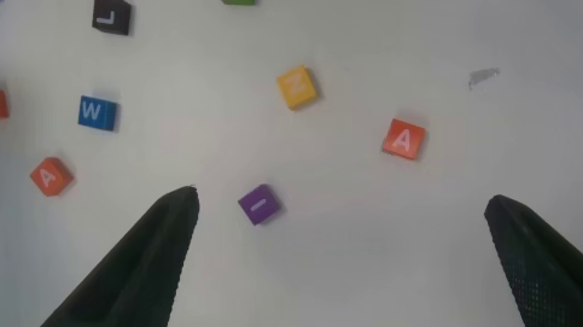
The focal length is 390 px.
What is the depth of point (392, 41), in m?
0.355
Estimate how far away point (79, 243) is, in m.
0.427
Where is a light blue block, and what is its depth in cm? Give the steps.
Location: (98, 109)
Edges: (78, 109), (115, 117)
Size in pixels = √((115 - 78)² + (117 - 109)²) = 38 px
Actual size ≈ 3.6 cm
Depth = focal length × actual size / size in pixels = 390 × 3.6 / 38 = 36.9 cm
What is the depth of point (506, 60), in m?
0.345
